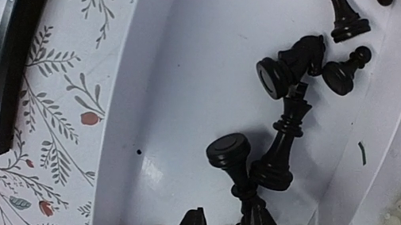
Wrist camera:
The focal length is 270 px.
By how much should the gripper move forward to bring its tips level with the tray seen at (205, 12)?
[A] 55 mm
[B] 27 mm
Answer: [A]
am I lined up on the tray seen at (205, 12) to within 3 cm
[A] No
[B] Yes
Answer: [A]
